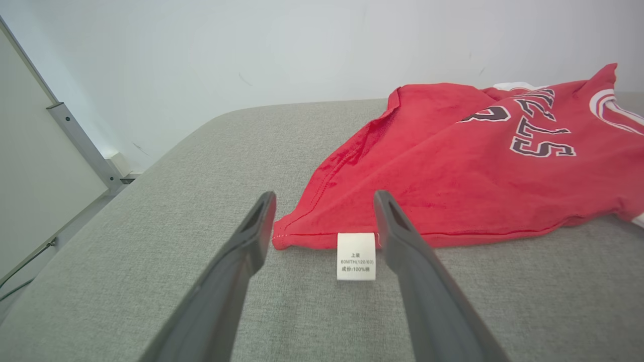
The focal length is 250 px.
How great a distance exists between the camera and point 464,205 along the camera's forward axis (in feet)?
0.638

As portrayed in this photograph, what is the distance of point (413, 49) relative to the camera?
0.557 meters

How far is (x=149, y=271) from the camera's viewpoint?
21.2cm

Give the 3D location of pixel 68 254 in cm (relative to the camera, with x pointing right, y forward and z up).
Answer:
(-27.3, 24.9, -6.8)

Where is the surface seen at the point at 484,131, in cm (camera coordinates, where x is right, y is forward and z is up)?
(16.2, 24.1, 6.0)

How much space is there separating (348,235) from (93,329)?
217 mm

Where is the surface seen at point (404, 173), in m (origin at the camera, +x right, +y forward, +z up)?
(0.073, 0.217, 0.016)

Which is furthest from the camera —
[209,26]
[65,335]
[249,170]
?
[209,26]

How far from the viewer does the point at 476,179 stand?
0.671 ft

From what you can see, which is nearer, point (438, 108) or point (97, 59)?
point (438, 108)

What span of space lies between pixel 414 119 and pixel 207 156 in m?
0.288

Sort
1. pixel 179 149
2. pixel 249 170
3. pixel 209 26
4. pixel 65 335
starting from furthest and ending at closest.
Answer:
pixel 209 26, pixel 179 149, pixel 249 170, pixel 65 335

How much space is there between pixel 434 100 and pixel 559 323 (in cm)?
28.6

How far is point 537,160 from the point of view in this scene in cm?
23.3

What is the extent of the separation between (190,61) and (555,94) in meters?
0.769

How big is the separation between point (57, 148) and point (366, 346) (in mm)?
1002

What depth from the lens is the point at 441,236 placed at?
18.2 cm

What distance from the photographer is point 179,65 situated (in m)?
0.654

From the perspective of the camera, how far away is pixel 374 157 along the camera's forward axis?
0.848 ft

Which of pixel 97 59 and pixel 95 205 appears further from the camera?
pixel 95 205

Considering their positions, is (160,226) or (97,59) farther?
(97,59)

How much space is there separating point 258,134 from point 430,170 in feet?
0.846

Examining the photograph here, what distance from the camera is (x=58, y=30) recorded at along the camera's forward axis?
637mm
